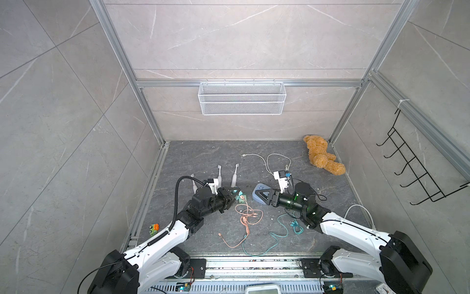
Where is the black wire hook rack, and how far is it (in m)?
(433, 193), 0.594 m
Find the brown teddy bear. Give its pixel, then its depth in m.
(317, 146), 1.085 m
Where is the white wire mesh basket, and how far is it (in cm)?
(213, 93), 93.9 cm
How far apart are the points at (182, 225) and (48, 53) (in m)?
0.650
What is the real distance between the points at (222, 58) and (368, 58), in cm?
70.5
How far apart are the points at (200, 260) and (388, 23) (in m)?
1.281
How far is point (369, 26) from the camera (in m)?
0.763
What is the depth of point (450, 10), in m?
0.575
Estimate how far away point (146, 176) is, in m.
1.097
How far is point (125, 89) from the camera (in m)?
0.887
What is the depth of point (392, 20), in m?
0.744
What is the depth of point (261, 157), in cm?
113.1
